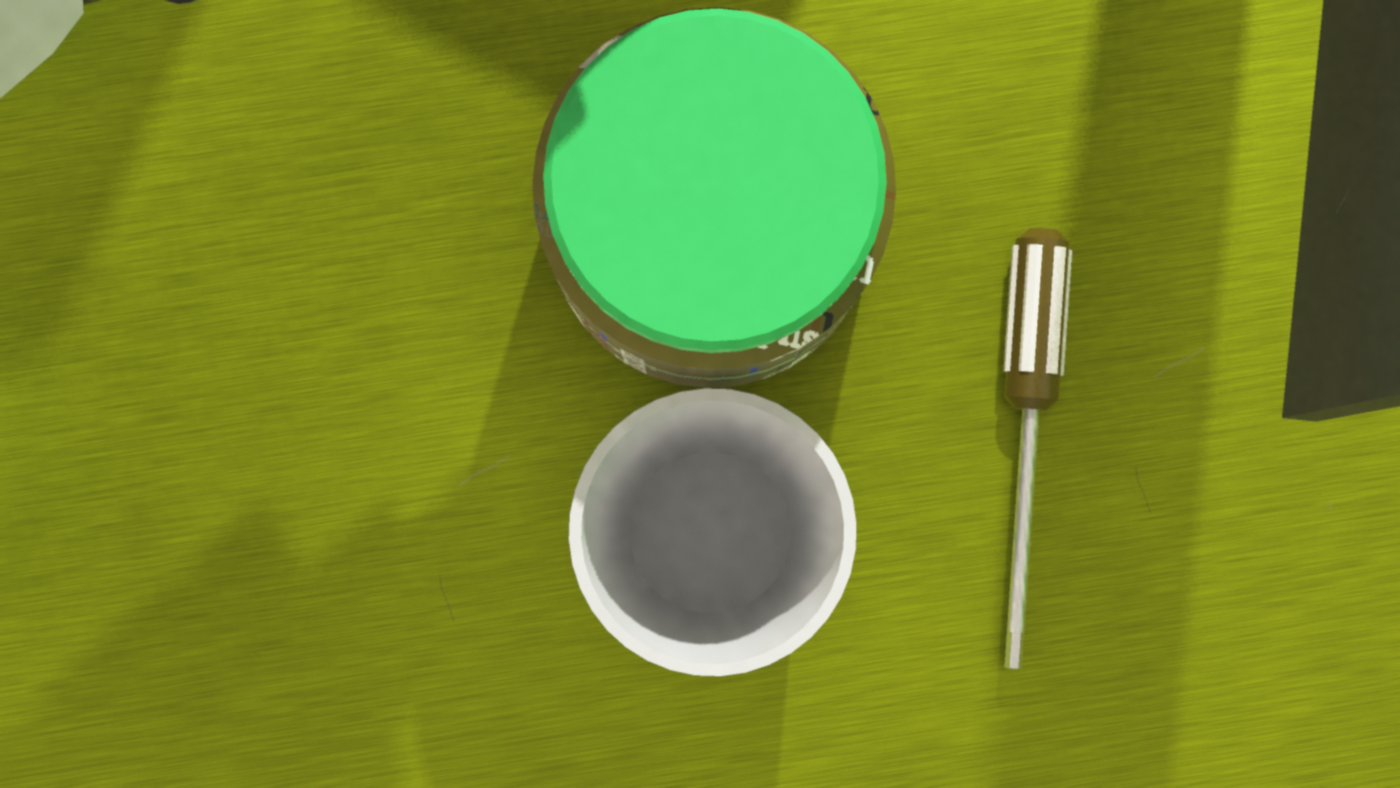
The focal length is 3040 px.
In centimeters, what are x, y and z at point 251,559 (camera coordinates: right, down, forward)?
(-12.4, 4.6, 84.1)

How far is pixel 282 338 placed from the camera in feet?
2.768

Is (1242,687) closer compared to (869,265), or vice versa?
(869,265)

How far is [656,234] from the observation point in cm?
72.7

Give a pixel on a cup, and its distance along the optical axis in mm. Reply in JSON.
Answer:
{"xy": [712, 532], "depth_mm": 838}

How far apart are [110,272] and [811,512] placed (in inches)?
8.19

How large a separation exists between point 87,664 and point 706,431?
0.609 ft

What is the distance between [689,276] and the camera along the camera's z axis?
727mm

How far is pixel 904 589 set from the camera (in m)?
0.841

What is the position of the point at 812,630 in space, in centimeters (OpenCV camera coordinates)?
(2.8, 5.9, 76.0)

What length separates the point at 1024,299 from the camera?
2.725 feet

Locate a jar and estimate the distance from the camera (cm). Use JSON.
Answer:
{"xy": [713, 195], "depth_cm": 72.7}

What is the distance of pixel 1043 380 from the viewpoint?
0.829 metres

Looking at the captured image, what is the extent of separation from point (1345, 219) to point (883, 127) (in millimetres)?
135

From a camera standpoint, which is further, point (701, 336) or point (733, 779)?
point (733, 779)

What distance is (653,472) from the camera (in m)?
0.835

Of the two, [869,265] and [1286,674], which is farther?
[1286,674]

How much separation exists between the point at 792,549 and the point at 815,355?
5.5 cm

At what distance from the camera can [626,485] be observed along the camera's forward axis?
81.2cm
